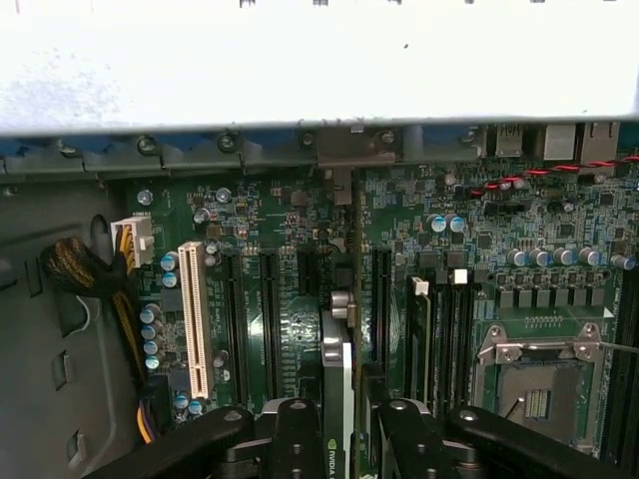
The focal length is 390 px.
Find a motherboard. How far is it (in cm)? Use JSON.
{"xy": [464, 274], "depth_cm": 20.1}
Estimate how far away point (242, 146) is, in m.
0.10
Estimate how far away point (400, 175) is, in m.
0.21
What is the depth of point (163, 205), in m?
0.21
